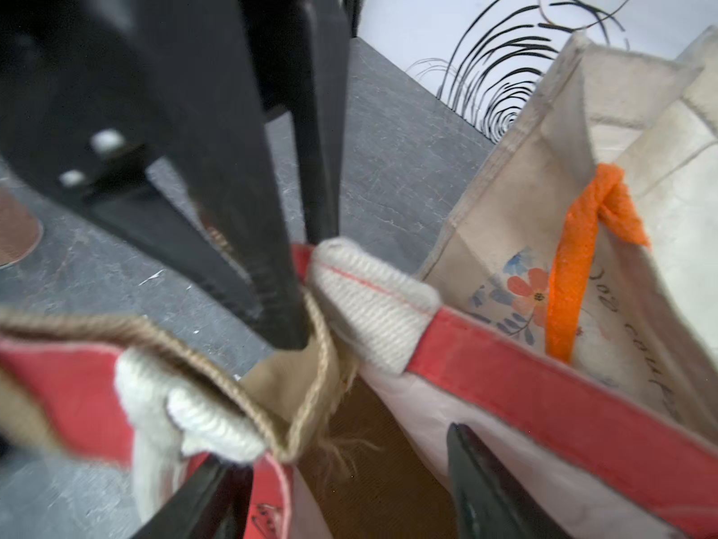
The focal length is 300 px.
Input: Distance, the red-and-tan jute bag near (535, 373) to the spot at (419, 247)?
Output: 316 mm
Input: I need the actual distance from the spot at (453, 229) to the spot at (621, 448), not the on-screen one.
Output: 196 mm
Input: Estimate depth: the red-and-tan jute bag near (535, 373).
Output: 81 mm
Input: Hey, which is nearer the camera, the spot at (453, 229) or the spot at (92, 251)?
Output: The spot at (453, 229)
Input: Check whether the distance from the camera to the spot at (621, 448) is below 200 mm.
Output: Yes
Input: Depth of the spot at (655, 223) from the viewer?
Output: 211 mm
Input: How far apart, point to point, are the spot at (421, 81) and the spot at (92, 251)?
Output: 629 mm
